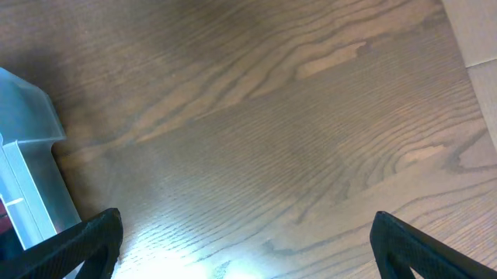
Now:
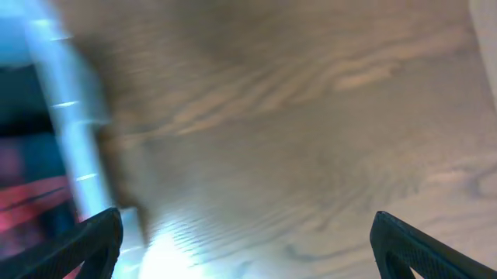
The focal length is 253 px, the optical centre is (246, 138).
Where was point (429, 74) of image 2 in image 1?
[398, 50]
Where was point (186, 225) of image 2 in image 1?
[160, 233]
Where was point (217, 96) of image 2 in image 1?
[175, 97]
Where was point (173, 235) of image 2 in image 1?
[147, 244]
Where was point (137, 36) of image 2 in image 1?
[83, 44]
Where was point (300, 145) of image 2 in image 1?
[269, 138]
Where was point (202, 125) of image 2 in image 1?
[163, 129]
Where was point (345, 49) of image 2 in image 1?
[306, 33]
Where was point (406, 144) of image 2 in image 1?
[380, 125]
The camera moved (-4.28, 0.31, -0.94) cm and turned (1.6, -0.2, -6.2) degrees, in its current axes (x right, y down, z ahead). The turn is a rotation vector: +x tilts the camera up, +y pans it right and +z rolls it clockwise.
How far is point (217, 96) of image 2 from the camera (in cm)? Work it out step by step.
Same point in image 1: (175, 97)
Lens distortion: small
Corrected for the turn = (175, 97) rotated by (-1.6, 0.2, 6.2) degrees = (181, 97)
Parallax in x = 181 − 217 = -36 px
Pixels from centre = 181 − 246 = -65 px
Depth = (focal length × move right − pixels from centre × move ahead) / parallax = (253 × (-4.28) − (-65) × (-0.94)) / (-36) = (-1082.84 − 61.1) / (-36) = -1143.94 / (-36) = 31.8 cm
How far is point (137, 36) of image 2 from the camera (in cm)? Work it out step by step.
Same point in image 1: (83, 44)
Lens distortion: small
Corrected for the turn = (83, 44) rotated by (-1.6, 0.2, 6.2) degrees = (97, 35)
Parallax in x = 97 − 137 = -40 px
Pixels from centre = 97 − 246 = -149 px
Depth = (focal length × move right − pixels from centre × move ahead) / parallax = (253 × (-4.28) − (-149) × (-0.94)) / (-40) = (-1082.84 − 140.06) / (-40) = -1222.9 / (-40) = 30.6 cm
